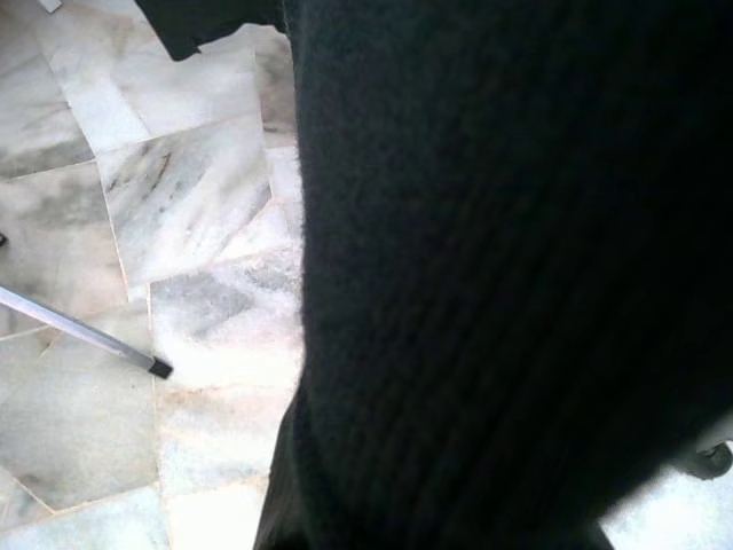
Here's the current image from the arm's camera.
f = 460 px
more distant: the spot at pixel (56, 89) or the spot at pixel (113, 307) = The spot at pixel (56, 89)
the spot at pixel (25, 166) camera distance = 962 mm
point-to-point distance the spot at pixel (25, 166)–the spot at pixel (113, 307) = 410 mm
the spot at pixel (230, 364) camera depth = 764 mm
camera range to the spot at pixel (148, 495) = 708 mm
the spot at pixel (199, 295) minus the spot at pixel (646, 119) depth = 731 mm
